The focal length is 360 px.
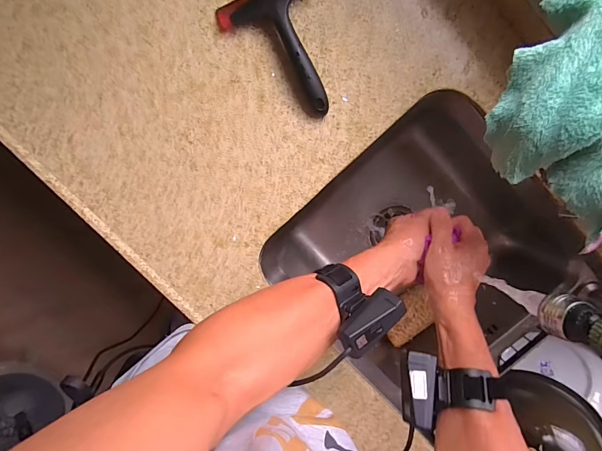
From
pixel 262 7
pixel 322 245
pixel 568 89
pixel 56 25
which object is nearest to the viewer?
pixel 568 89

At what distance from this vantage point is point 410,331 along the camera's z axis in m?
0.682

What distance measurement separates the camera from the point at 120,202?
50.9 centimetres

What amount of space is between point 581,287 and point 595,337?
390 millimetres

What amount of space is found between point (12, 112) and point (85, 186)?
127mm

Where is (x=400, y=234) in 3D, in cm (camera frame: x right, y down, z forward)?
(12.3, 1.0, 44.3)

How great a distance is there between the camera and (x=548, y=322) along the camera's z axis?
0.872 ft

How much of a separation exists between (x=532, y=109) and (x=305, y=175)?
0.282m

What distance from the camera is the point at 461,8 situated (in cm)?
44.0

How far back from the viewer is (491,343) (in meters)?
0.583

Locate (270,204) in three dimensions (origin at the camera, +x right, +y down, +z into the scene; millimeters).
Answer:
(-41, -29, 501)

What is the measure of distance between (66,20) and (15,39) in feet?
0.239

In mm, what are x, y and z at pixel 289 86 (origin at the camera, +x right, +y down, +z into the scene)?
(-14, -181, 466)

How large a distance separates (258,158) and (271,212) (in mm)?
76

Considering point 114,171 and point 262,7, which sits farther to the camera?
point 114,171

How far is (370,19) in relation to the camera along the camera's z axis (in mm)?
445

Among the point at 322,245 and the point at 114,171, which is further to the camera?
the point at 322,245

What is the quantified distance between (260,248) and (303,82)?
0.751 ft

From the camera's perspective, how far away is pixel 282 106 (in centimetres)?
47.3

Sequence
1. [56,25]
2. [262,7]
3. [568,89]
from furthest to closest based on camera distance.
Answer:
[56,25], [262,7], [568,89]

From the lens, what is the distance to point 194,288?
53.1cm

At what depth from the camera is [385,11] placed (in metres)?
0.441
